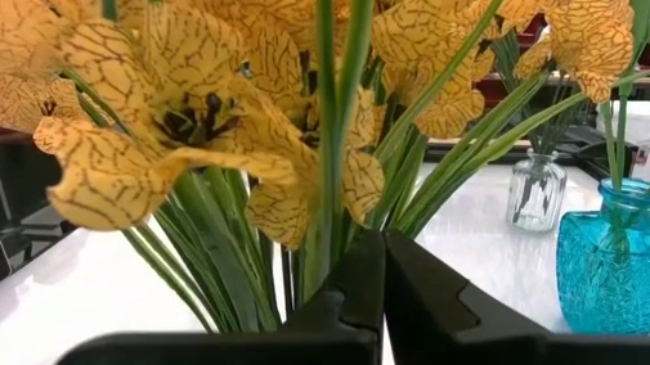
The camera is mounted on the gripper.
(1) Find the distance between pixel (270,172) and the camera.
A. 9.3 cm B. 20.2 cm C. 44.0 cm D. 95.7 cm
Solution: A
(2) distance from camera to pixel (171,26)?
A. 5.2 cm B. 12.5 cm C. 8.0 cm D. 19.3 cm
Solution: C
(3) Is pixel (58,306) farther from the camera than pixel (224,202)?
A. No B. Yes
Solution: B
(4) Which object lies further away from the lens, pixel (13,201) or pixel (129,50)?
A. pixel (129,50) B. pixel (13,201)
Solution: B
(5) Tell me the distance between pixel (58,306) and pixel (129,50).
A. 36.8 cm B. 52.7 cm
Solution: A
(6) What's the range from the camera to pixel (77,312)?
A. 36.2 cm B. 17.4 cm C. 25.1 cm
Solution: A
